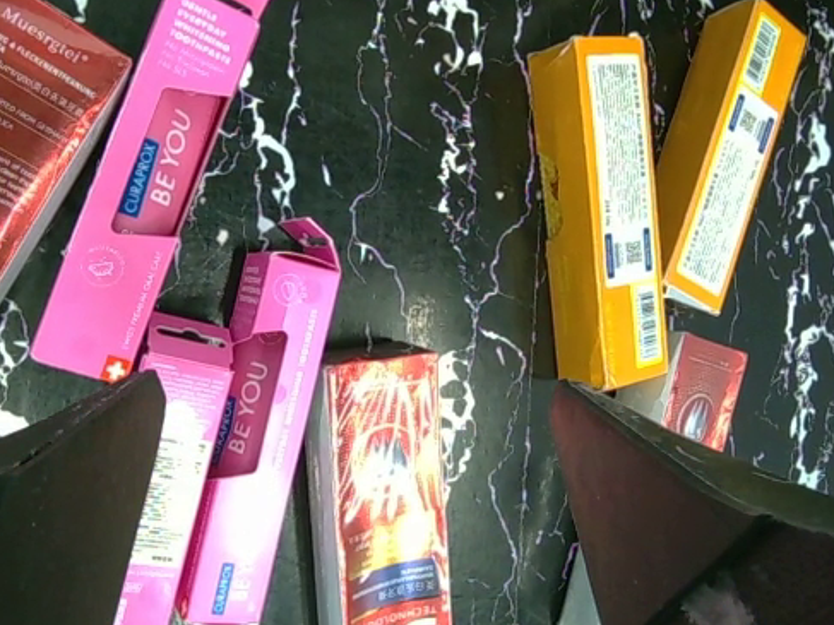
How much further along its pointing direction must the tool tip go to reach the level of the pink box @ (285, 303)? No need to be exact.
=> 0.10 metres.
Determine whether the pink box @ (285, 303) is positioned to the right of the gripper in the frame. Answer yes or no.
=> No.
